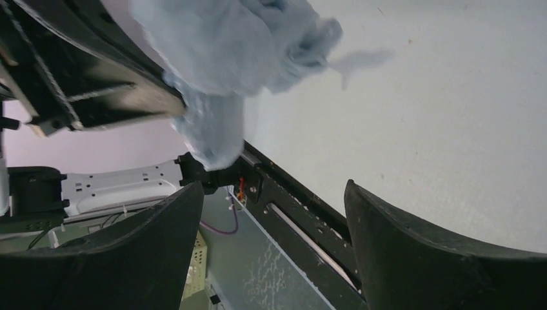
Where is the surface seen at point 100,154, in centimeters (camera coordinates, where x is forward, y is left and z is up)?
(76.1, 48.4, 0.3)

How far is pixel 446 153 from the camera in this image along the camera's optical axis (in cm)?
28.9

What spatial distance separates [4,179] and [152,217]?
38.1 centimetres

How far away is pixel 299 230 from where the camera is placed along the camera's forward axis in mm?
500

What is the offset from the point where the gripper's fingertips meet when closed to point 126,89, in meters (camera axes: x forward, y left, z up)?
(0.024, 0.092, 0.058)

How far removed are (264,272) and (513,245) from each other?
47.0cm

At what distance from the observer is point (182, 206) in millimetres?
112

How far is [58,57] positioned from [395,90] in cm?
31.8

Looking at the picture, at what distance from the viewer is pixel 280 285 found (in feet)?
1.845

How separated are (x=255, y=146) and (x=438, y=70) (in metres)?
0.386

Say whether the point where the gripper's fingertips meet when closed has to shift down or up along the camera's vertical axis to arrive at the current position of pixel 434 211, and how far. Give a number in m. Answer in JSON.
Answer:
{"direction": "down", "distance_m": 0.045}

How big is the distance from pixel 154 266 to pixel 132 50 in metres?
0.140

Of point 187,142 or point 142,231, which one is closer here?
point 142,231

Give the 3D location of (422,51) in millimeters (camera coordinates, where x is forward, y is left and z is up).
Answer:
(298, -158, 112)

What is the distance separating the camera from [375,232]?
10.2cm

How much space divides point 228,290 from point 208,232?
0.180 metres

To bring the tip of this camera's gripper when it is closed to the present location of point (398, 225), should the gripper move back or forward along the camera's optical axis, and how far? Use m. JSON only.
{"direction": "back", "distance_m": 0.061}

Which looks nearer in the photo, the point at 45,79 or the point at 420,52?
the point at 45,79

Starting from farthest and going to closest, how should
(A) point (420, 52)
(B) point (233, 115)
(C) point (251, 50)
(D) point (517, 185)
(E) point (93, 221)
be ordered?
(E) point (93, 221), (A) point (420, 52), (D) point (517, 185), (B) point (233, 115), (C) point (251, 50)

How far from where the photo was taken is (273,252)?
0.574m

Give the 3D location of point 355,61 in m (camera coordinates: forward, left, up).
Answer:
(0.370, -0.106, 0.125)

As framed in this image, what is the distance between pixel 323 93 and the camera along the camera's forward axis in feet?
1.390

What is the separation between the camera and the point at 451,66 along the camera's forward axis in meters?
0.276

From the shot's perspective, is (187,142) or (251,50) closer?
(251,50)

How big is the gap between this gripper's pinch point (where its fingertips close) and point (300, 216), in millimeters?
361

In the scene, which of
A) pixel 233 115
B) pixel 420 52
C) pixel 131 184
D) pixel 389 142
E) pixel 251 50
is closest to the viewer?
pixel 251 50

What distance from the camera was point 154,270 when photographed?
0.285 ft
